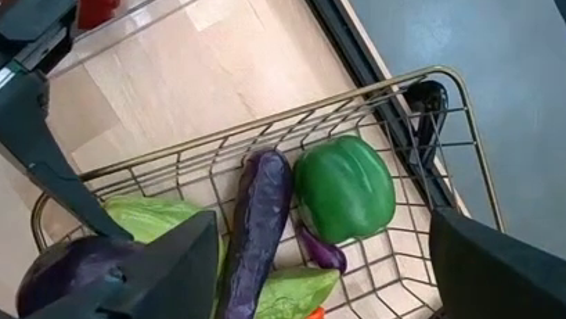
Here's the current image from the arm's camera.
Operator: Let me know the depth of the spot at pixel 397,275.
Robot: approx. 434 millimetres
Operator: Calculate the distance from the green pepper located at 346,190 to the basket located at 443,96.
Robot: approx. 138 millimetres
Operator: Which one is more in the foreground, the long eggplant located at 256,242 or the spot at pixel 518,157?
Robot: the long eggplant located at 256,242
